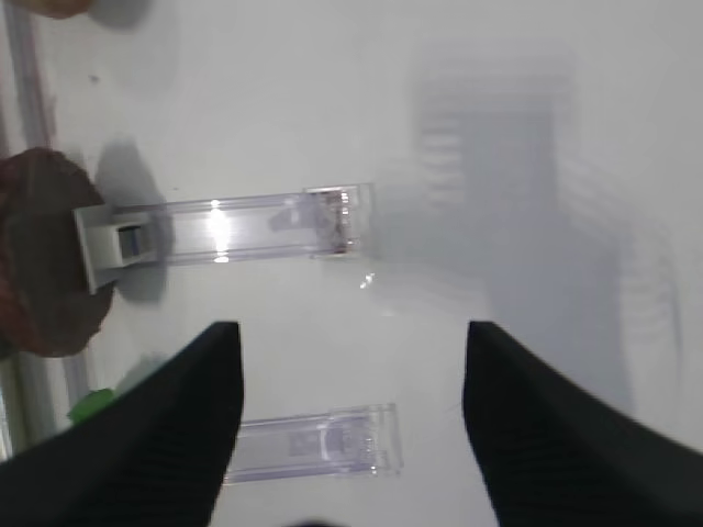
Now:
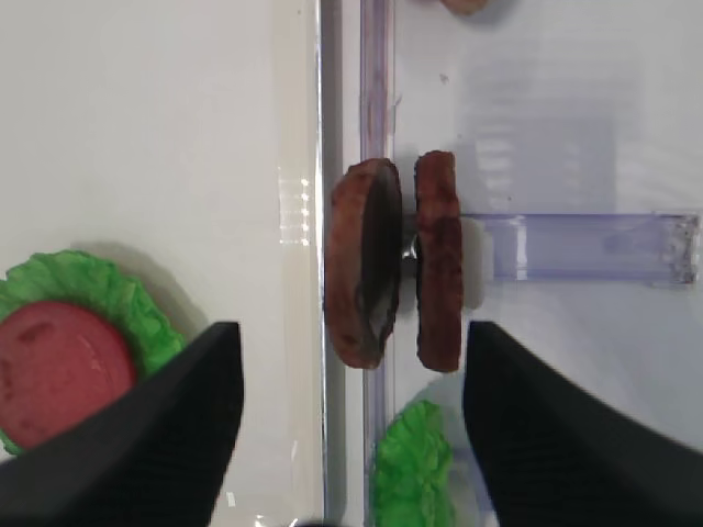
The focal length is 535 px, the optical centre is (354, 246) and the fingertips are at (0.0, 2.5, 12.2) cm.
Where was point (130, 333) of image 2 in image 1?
out of view
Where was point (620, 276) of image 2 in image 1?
[284, 252]
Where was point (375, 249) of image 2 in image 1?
out of view
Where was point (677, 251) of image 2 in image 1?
[330, 225]
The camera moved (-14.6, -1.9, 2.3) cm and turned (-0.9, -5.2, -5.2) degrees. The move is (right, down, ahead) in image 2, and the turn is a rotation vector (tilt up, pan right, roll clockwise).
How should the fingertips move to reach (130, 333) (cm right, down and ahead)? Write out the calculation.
Match in image 1: out of view, so can't triangulate
Depth by eye ≈ 27.4 cm
Right of the camera = (x - centre x) · depth / focal length = (130 - 354) · 27.4 / 535 = -11.5 cm
Down from the camera = (y - centre y) · depth / focal length = (333 - 246) · 27.4 / 535 = 4.5 cm
From the fingertips = (right, down, depth) - fingertips = (-11.5, 4.5, 27.4) - (0.0, 2.5, 12.2) = (-11.5, 2.0, 15.2) cm
If I closed now, would that point be between the fingertips? no
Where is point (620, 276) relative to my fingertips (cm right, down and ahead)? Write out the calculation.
Match in image 1: (284, 252)
Lens distortion: small
Corrected for the turn = (284, 252) rotated by (0.9, 5.2, 5.2) degrees = (333, 239)
Shift in x = 333 - 620 = -287 px
Pixels from centre = 333 - 354 = -21 px
Depth = (focal length · move right - pixels from centre · move ahead) / shift = (535 · (-14.6) - (-21) · 2.3) / (-287) = (-7811 - (-48.3)) / (-287) = -7762.7 / (-287) = 27.0 cm
Right of the camera = (x - centre x) · depth / focal length = (620 - 354) · 27.0 / 535 = 13.4 cm
Down from the camera = (y - centre y) · depth / focal length = (276 - 246) · 27.0 / 535 = 1.5 cm
From the fingertips = (right, down, depth) - fingertips = (13.4, 1.5, 27.0) - (0.0, 2.5, 12.2) = (13.4, -1.0, 14.8) cm
If I closed now, would that point be between the fingertips? no
